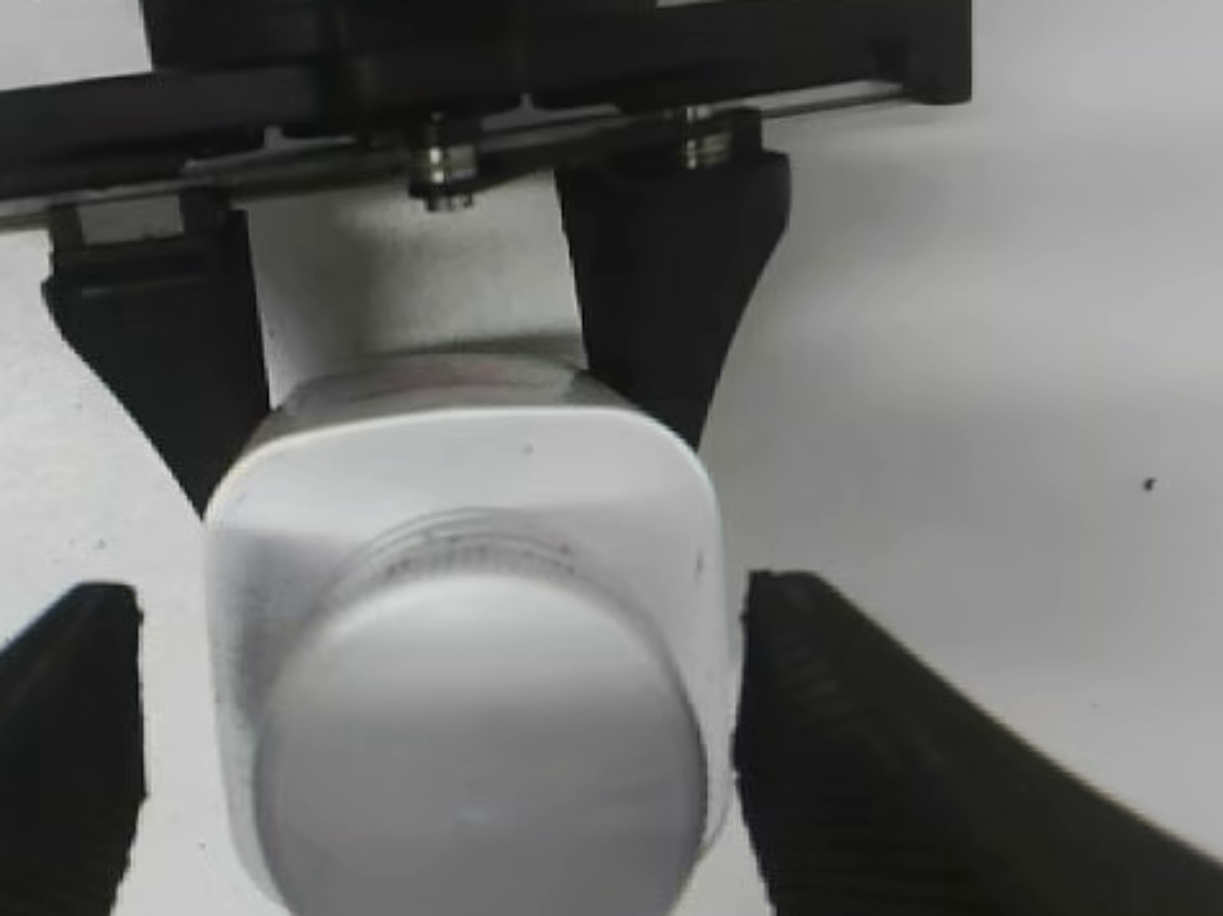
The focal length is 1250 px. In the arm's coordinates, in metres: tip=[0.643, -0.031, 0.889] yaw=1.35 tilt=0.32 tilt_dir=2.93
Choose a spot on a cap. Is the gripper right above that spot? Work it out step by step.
Cap: at (485, 817)
Where the gripper would land: (444, 673)
Gap right in the picture ≈ 0.002 m
Gap up in the picture ≈ -0.006 m
Picture right, in the arm's axes = (cos(yaw), sin(yaw)) = (cos(1.35), sin(1.35)) = (0.219, 0.976)
Picture up, in the arm's axes = (-sin(yaw), cos(yaw)) = (-0.976, 0.219)
Move = gap right · picture right + gap up · picture up = 0.002 · (0.219, 0.976) + (-0.006) · (-0.976, 0.219) = (0.006, 0.001) m
New position = tip + move = (0.643, -0.031) + (0.006, 0.001) = (0.649, -0.030) m
Length of the move = √(0.006² + 0.001²) = 0.006 m
Lined up (within 0.02 m)? 0.006 < 0.02, so yes
